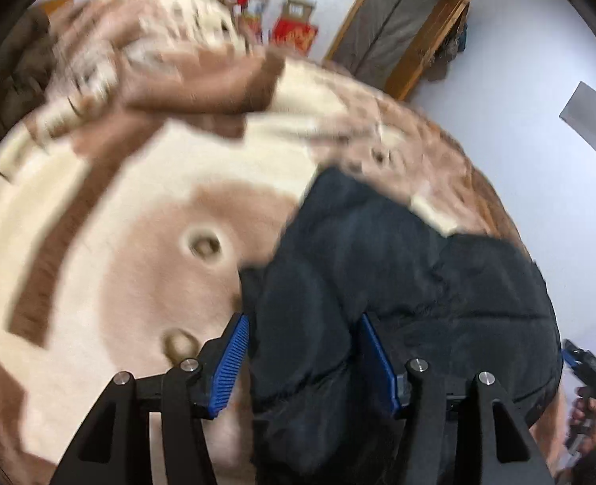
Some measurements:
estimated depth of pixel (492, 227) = 46.3cm
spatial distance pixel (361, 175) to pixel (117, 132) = 39.5cm
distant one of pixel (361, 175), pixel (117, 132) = Pixel (361, 175)
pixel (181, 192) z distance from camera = 24.0cm
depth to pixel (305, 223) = 16.5cm
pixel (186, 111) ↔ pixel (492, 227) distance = 69.7cm
